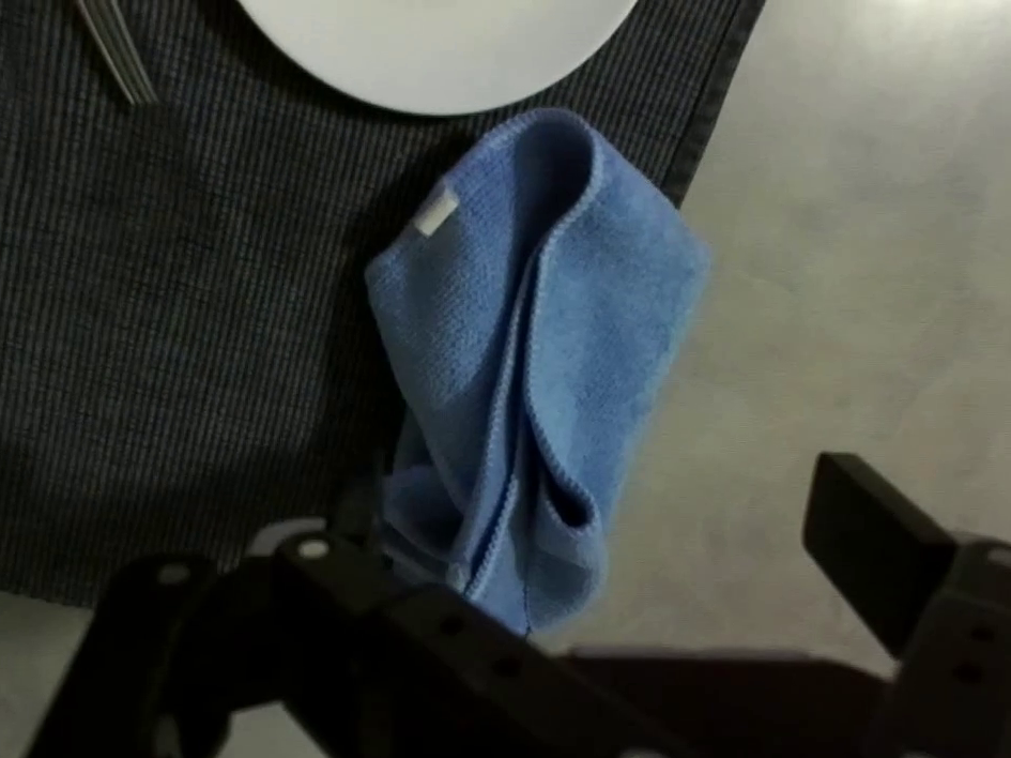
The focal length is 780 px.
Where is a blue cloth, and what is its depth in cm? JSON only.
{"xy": [530, 301], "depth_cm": 23.1}
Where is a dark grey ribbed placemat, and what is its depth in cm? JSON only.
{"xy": [83, 389], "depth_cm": 26.1}
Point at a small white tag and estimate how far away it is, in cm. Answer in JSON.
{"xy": [440, 210], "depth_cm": 22.6}
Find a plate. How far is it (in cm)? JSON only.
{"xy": [430, 57], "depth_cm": 23.2}
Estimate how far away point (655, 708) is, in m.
0.086
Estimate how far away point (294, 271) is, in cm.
25.5
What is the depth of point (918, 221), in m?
0.282
